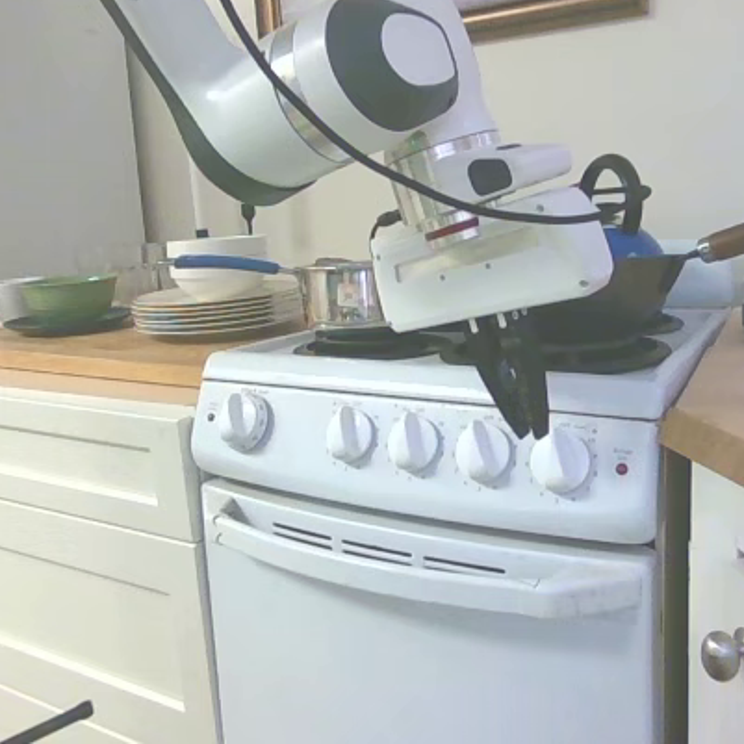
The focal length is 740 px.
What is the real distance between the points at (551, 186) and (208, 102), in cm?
22.7
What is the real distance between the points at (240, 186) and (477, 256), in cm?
17.1
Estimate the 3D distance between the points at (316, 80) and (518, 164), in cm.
13.5
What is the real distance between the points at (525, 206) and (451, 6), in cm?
15.4
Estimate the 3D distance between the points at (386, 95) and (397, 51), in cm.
2.9
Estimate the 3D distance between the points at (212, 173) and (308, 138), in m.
0.084
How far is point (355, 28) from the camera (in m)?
0.411
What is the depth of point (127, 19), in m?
0.448
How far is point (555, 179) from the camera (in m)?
0.488
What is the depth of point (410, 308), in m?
0.582
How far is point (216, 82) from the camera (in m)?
0.468
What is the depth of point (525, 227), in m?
0.493
